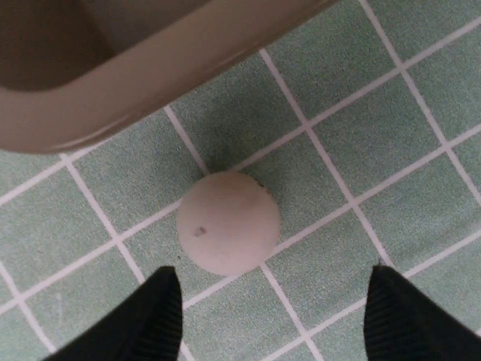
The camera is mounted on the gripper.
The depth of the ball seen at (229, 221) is 6.1 in.
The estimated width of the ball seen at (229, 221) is 1.5 in.
